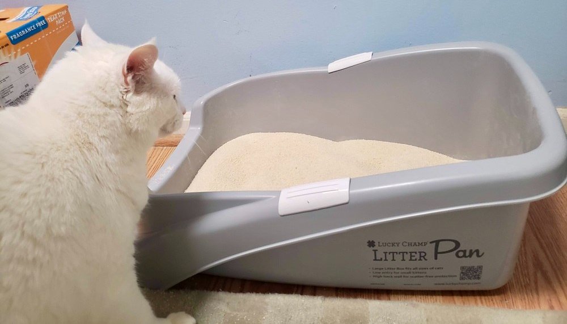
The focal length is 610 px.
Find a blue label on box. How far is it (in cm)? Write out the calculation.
Pixel: (26, 30)
Opposite edges: (8, 38), (46, 20)
Apparent size = sqrt((46 - 8)^2 + (38 - 20)^2) = 42 px
Actual size ≈ 7.8 cm
Depth = focal length * actual size / apparent size = 610 * 7.8 / 42 = 113.3 cm
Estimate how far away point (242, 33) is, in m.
1.202
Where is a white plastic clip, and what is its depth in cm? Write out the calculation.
Pixel: (313, 196)
Opposite edges: (278, 205), (349, 188)
Apparent size = sqrt((349 - 278)^2 + (205 - 188)^2) = 73 px
Actual size ≈ 9.5 cm
Depth = focal length * actual size / apparent size = 610 * 9.5 / 73 = 79.4 cm
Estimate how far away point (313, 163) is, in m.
1.101
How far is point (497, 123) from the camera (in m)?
1.003
